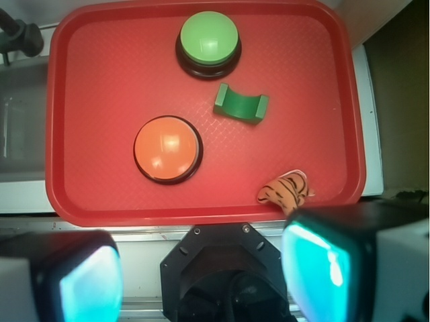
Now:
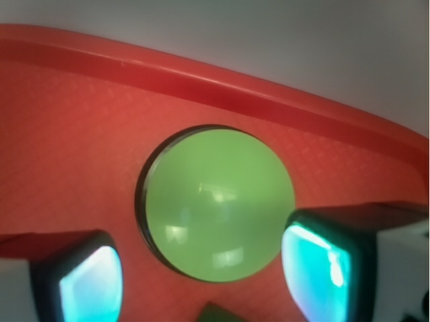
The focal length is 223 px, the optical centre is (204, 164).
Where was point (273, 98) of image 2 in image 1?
[223, 0]
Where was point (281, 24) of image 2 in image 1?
out of view
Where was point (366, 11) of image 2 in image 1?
out of view
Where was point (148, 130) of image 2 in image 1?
[174, 29]
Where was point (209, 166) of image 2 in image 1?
[201, 24]
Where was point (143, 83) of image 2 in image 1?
[166, 11]
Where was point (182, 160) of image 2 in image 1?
[190, 24]
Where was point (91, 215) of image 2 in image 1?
[160, 67]
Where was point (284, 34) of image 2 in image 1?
out of view
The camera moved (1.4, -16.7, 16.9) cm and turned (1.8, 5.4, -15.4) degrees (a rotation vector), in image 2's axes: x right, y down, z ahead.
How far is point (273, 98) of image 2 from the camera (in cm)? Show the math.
Match in image 1: (223, 0)
Lens distortion: too large to triangulate
Depth by eye ≈ 13.7 cm
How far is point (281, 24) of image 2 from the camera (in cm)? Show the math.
Match in image 1: out of view, so can't triangulate
Depth by eye ≈ 14.8 cm
